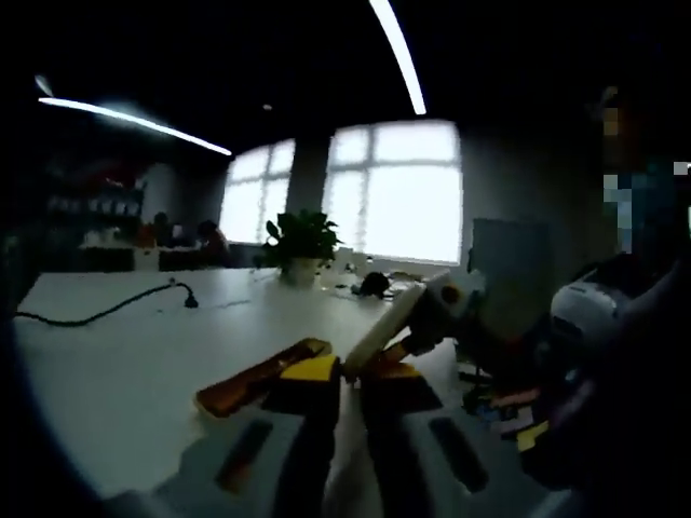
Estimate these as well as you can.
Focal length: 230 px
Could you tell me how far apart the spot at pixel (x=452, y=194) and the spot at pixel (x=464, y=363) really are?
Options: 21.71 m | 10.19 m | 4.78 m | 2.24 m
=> 2.24 m
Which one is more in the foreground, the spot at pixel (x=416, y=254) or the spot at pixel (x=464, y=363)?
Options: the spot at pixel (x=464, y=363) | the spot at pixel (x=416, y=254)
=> the spot at pixel (x=464, y=363)
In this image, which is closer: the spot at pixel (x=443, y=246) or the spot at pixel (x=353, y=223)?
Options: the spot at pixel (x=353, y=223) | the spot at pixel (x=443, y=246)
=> the spot at pixel (x=443, y=246)
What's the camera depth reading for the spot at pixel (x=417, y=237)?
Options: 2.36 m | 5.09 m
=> 2.36 m
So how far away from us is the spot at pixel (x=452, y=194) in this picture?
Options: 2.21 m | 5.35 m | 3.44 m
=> 2.21 m
